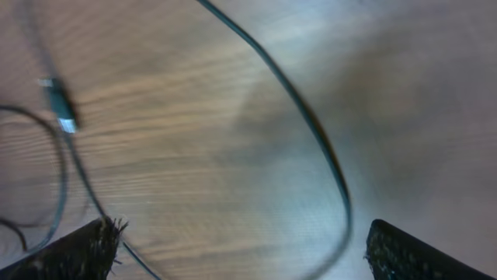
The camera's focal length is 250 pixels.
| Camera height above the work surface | 17 cm |
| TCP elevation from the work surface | 10 cm |
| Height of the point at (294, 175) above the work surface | 0 cm |
